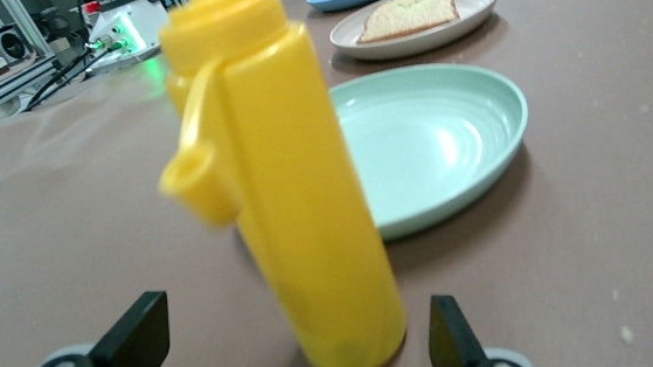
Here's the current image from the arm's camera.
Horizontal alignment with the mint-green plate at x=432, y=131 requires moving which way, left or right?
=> right
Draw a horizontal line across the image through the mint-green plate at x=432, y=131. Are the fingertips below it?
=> yes
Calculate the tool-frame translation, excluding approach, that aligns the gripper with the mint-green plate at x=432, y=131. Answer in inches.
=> right by 3.2 inches; up by 1.9 inches
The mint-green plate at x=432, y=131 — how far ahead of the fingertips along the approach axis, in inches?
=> 6.4 inches
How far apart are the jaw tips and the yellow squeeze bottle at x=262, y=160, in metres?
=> 0.066 metres
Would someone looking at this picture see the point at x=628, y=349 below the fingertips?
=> yes
